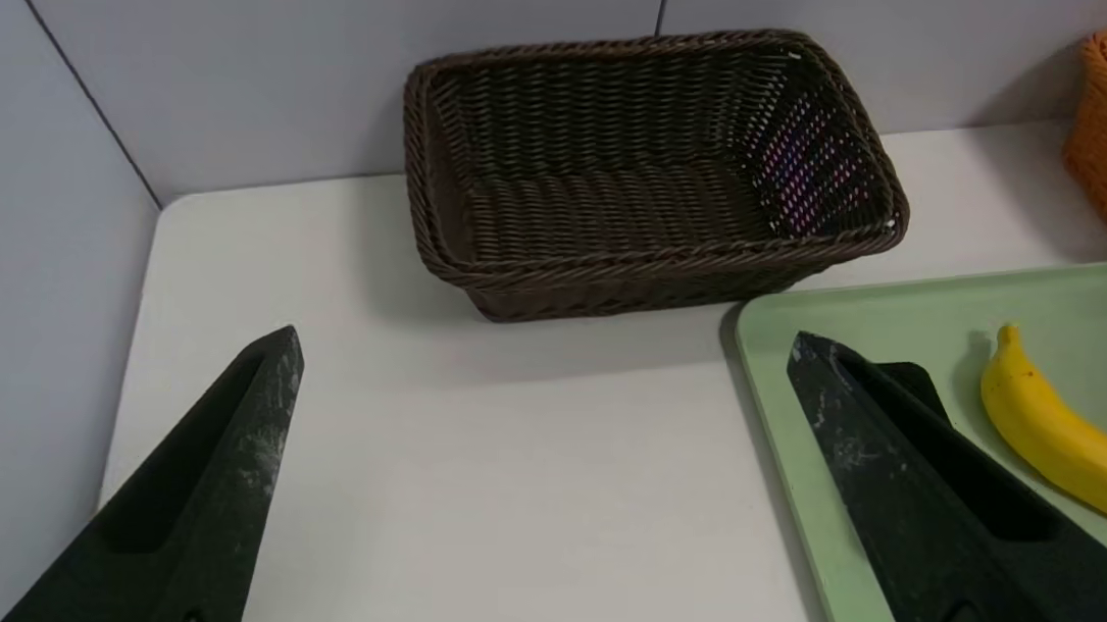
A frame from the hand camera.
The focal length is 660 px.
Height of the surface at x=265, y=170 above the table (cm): 1.5
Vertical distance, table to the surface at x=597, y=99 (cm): 7.6
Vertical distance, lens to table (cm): 39.0
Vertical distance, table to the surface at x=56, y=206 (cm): 9.5
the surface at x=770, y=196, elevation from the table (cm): 2.3
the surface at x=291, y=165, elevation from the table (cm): 1.8
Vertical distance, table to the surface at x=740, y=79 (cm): 8.4
